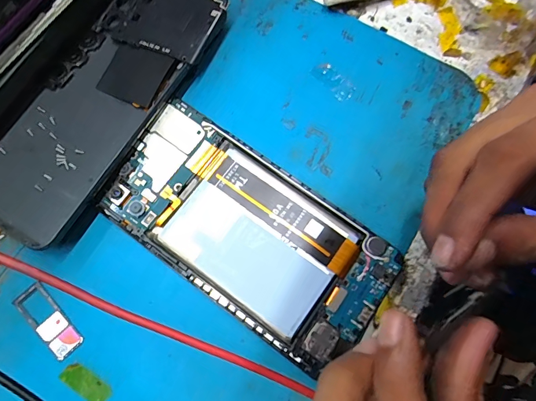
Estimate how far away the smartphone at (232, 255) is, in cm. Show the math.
Opposite edges: (129, 159), (369, 323)
Physical span across the view ≈ 14.4 cm
Span in the image = √((369 - 129)² + (323 - 159)²) = 291 px
Focal length ≈ 380 px
Distance from the camera = focal length · physical span / span in the image = 380 · 14.4 / 291 = 18.8 cm
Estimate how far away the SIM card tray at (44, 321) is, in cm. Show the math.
Opposite edges: (24, 290), (72, 352)
Physical span across the view ≈ 3.7 cm
Span in the image = √((72 - 24)² + (352 - 290)²) = 78 px
Distance from the camera = focal length · physical span / span in the image = 380 · 3.7 / 78 = 18.0 cm
